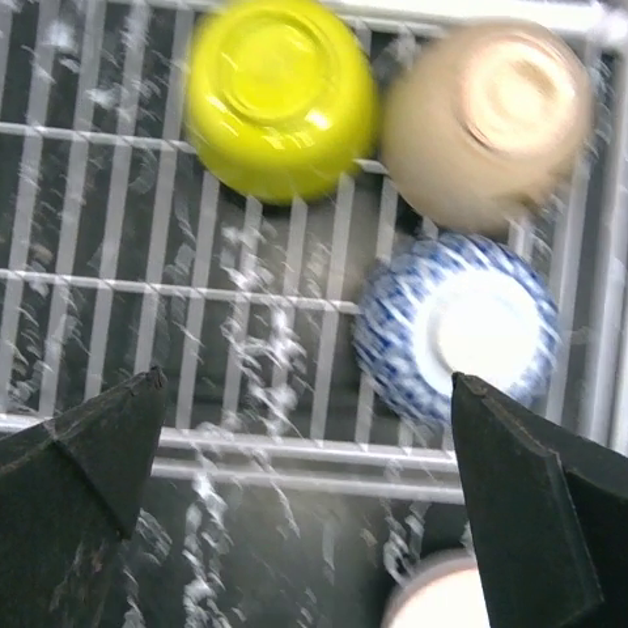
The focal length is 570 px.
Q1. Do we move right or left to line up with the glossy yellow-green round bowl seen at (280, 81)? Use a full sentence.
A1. To bring the tool in line with the glossy yellow-green round bowl seen at (280, 81), nudge it left.

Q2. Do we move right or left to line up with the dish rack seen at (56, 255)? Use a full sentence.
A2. To bring the tool in line with the dish rack seen at (56, 255), nudge it left.

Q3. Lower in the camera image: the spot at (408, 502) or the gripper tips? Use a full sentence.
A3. In the camera image, the spot at (408, 502) appears lower than the gripper tips.

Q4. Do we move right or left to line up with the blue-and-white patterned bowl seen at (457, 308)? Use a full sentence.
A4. To bring the tool in line with the blue-and-white patterned bowl seen at (457, 308), nudge it right.

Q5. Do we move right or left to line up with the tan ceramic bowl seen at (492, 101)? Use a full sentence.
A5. To bring the tool in line with the tan ceramic bowl seen at (492, 101), nudge it right.

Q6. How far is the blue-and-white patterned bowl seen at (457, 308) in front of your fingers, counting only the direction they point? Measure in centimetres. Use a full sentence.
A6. Looking down the gripper's axis, the fingertips are behind the blue-and-white patterned bowl seen at (457, 308) by 10.1 centimetres.

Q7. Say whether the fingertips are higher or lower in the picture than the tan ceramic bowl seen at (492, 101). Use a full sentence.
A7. The fingertips are lower in the picture.

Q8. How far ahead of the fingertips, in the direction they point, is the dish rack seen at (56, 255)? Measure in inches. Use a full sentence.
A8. For the fingertips to be even with the dish rack seen at (56, 255), the arm must advance 7.5 inches.

